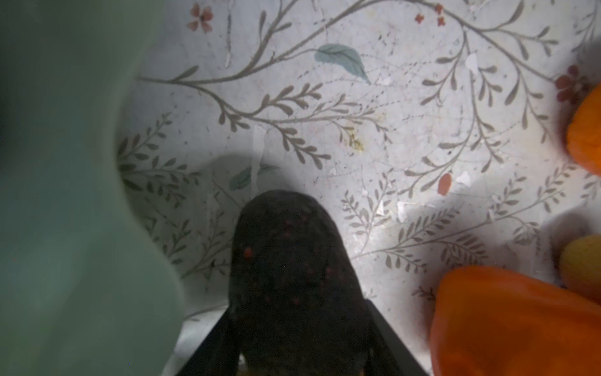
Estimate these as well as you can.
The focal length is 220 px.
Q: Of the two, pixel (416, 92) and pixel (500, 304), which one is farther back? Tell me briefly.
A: Between pixel (416, 92) and pixel (500, 304), the more distant from the lens is pixel (416, 92).
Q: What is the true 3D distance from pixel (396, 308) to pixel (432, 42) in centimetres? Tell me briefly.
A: Straight-line distance, pixel (396, 308) to pixel (432, 42): 13 centimetres.
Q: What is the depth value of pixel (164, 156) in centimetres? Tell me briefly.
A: From the viewpoint of this photo, pixel (164, 156) is 10 centimetres away.
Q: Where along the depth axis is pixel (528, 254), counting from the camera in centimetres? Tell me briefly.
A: Pixel (528, 254) appears at a camera distance of 13 centimetres.
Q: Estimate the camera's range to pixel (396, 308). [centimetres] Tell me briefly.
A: The depth of pixel (396, 308) is 12 centimetres.
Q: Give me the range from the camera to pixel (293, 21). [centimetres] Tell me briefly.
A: From the viewpoint of this photo, pixel (293, 21) is 9 centimetres away.
